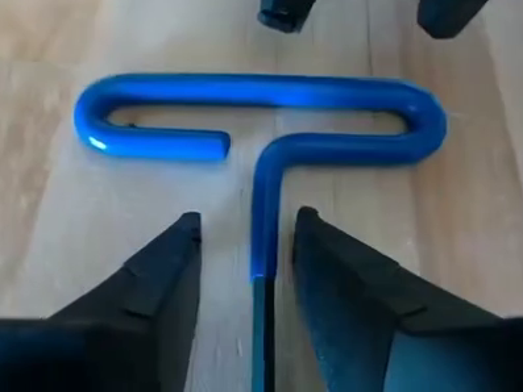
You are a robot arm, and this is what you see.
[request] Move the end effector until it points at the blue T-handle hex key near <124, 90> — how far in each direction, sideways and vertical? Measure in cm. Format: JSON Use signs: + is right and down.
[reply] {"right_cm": -3.7, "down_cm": -3.1}
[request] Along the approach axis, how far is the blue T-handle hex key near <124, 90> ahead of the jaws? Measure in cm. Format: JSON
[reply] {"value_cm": 3.0}
